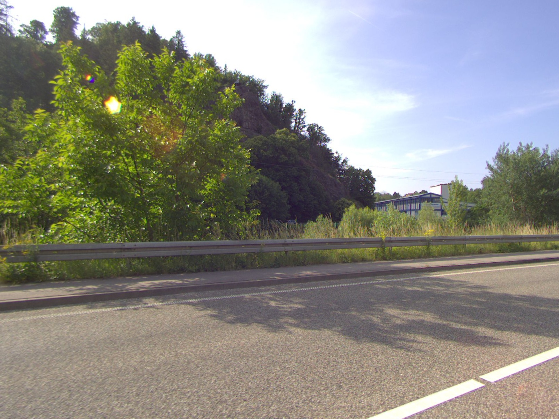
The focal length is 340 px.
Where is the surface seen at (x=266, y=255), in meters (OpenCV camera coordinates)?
(-0.35, 1.15, 8.98)

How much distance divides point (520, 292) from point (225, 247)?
20.1 feet

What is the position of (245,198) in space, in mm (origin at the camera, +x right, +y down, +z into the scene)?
(-1010, -301, 10127)

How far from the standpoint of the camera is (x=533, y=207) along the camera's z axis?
46.6 meters

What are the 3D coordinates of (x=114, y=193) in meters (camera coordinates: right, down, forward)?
(-3.36, -0.31, 6.96)

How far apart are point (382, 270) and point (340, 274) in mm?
1356

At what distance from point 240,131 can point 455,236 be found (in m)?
9.32

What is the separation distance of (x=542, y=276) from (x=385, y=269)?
3.71 m

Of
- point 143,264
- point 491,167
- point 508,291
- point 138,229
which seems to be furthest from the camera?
point 491,167

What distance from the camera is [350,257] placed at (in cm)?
1018

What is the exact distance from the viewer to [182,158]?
886cm

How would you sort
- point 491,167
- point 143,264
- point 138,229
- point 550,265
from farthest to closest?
1. point 491,167
2. point 550,265
3. point 138,229
4. point 143,264

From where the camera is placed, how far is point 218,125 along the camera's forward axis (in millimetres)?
8829

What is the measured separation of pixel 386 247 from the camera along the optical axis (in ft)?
37.1

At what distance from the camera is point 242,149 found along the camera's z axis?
11373 mm

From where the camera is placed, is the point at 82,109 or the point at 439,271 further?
the point at 439,271

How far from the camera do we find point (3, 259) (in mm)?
6167

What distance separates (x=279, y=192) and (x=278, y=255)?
229 feet

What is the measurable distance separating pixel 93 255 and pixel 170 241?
152 centimetres

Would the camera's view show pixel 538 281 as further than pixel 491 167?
No

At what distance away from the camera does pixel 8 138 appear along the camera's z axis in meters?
18.5

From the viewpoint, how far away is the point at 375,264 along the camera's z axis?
8768 mm
